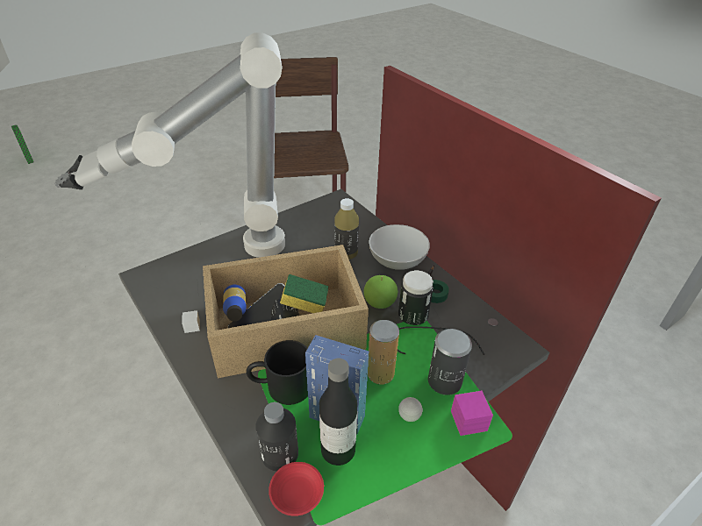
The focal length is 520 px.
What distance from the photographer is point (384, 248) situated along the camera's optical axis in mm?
1310

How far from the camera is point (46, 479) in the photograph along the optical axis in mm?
1801

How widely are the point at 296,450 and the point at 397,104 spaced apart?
93.8 centimetres

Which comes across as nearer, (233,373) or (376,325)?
(376,325)

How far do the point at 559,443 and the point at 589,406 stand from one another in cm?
23.3

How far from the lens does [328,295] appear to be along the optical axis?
1.183 meters

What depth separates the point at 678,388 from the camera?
84.00 inches

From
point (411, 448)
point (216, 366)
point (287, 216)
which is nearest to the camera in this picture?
point (411, 448)

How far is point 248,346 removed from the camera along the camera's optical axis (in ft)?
3.199

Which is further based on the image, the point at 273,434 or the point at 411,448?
the point at 411,448

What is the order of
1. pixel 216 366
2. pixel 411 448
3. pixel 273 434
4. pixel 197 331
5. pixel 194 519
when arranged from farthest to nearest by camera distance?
pixel 194 519 → pixel 197 331 → pixel 216 366 → pixel 411 448 → pixel 273 434

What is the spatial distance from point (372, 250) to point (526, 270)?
37.2 cm

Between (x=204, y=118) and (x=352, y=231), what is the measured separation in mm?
414

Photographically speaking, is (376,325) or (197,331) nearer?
(376,325)

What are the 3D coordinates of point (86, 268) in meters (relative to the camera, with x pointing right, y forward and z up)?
(-1.337, 2.625, -0.029)

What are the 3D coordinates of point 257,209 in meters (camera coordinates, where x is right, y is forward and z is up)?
(-0.215, 1.197, 0.122)

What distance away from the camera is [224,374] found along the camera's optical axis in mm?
1009

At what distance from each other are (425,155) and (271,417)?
2.799 ft

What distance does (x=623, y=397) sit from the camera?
2.097 meters

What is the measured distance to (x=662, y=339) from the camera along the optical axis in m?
2.333

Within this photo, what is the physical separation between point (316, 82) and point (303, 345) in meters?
1.970

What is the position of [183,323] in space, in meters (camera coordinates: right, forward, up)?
(-0.348, 1.081, -0.127)

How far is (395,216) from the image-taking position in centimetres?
161.6
